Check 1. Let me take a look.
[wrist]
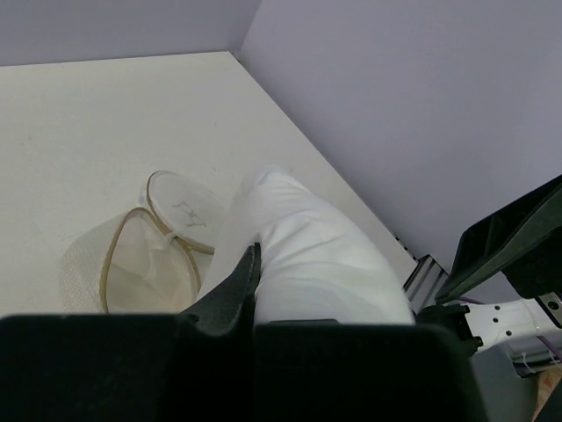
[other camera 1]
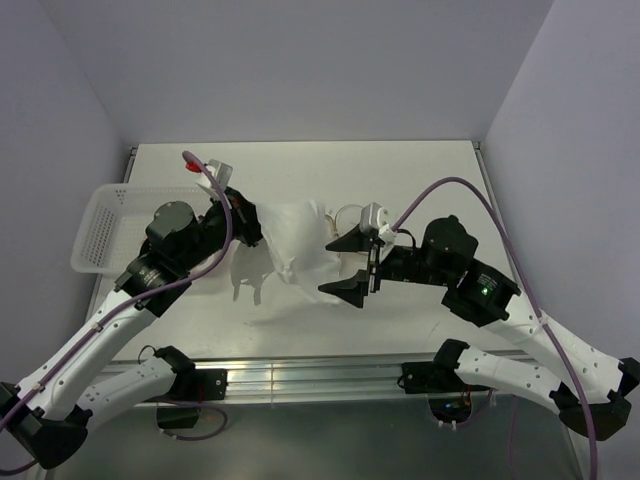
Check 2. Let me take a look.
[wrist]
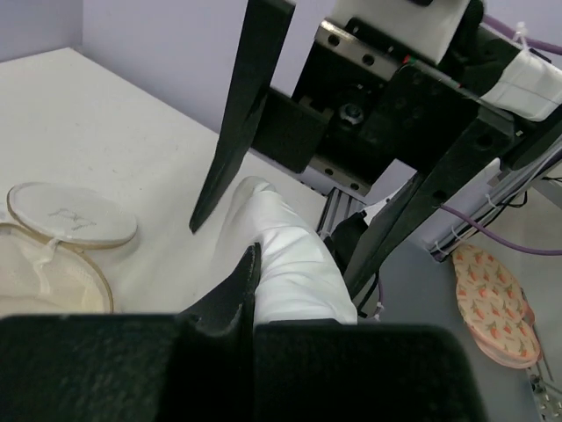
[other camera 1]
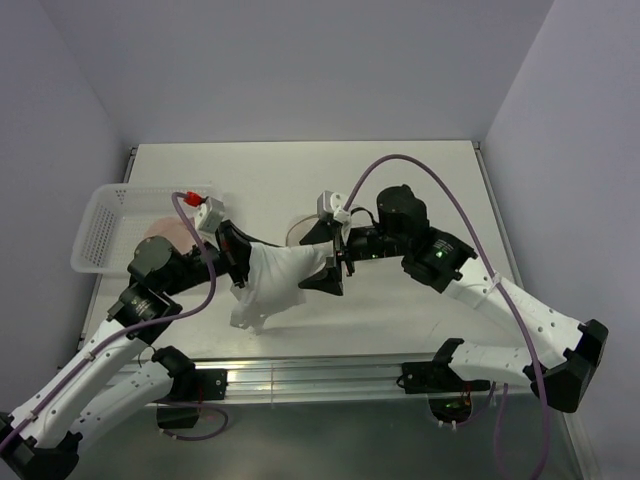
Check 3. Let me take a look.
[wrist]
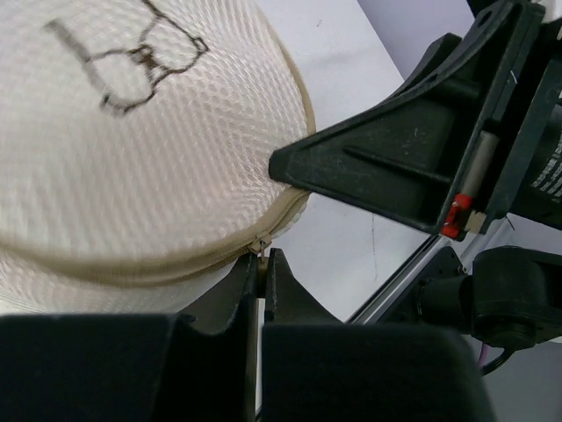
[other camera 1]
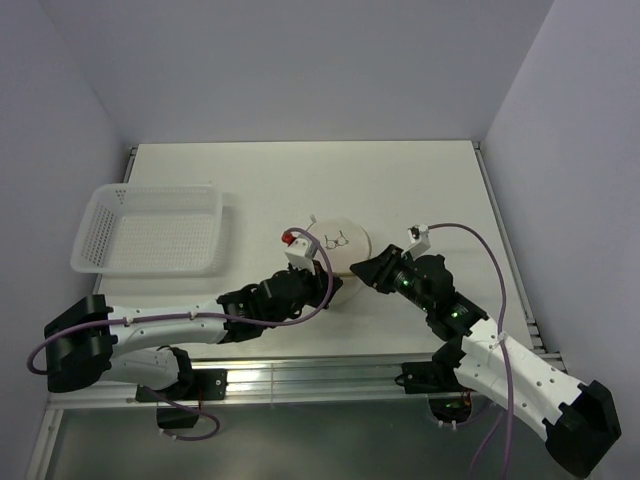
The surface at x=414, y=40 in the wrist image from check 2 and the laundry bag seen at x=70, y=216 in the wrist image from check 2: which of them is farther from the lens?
the laundry bag seen at x=70, y=216 in the wrist image from check 2

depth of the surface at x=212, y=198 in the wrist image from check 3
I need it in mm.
133mm

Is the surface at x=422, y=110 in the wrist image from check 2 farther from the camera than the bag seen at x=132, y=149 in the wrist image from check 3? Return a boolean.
true

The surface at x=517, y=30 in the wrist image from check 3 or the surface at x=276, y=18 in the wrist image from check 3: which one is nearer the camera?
the surface at x=517, y=30 in the wrist image from check 3

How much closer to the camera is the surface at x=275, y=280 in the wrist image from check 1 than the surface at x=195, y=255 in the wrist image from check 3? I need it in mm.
22mm

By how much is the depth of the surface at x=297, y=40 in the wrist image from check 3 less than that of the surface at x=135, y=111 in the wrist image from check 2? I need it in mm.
286mm

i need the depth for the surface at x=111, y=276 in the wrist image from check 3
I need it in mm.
121mm

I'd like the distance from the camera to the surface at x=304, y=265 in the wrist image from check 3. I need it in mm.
352mm

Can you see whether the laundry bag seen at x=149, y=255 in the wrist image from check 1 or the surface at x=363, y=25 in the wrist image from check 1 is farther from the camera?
the surface at x=363, y=25 in the wrist image from check 1

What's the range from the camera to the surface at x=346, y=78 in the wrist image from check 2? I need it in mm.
185mm

